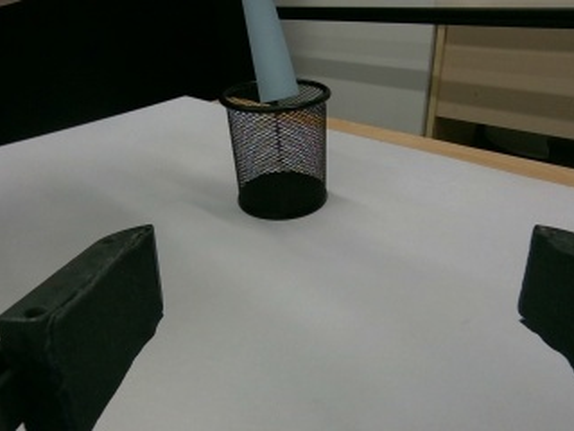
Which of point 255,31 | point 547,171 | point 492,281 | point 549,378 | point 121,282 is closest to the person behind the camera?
point 121,282

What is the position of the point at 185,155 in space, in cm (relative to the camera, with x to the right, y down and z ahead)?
(-12.1, -7.2, 47.2)

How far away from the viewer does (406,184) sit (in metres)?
0.376

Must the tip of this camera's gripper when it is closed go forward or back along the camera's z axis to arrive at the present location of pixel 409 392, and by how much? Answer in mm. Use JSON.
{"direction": "forward", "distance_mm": 77}

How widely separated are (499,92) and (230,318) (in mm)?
1378

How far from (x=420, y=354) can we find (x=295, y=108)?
183 mm

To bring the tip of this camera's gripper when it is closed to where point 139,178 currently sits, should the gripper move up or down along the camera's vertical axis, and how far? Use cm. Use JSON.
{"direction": "up", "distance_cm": 4.6}

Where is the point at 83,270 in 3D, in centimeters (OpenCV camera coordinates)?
(-3.5, 1.0, 6.9)

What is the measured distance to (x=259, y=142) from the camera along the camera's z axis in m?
0.300

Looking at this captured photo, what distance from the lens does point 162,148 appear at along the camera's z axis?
0.500 meters

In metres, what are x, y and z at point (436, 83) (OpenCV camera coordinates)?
(0.554, -0.488, 1.413)

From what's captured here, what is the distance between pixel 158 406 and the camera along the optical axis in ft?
0.631

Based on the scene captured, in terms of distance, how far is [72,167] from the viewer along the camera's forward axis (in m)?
0.458

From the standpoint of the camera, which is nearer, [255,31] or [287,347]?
[287,347]

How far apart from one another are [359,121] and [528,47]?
0.680 meters

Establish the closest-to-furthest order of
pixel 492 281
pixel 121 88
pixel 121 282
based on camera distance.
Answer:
pixel 121 282 < pixel 492 281 < pixel 121 88

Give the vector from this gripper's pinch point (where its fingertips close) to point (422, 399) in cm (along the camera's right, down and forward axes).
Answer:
(5.2, 8.3, 7.3)

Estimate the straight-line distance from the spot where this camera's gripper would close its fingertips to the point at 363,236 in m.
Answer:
0.200

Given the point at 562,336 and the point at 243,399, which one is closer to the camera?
the point at 562,336

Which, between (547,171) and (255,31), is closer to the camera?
(255,31)

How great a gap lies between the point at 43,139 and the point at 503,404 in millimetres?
606

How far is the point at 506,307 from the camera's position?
0.755 ft

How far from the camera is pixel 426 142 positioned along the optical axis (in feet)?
1.676

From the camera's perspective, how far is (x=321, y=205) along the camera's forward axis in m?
0.348

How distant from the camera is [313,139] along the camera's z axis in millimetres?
309

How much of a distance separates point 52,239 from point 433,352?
0.303 m

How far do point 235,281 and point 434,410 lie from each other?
14.5 centimetres
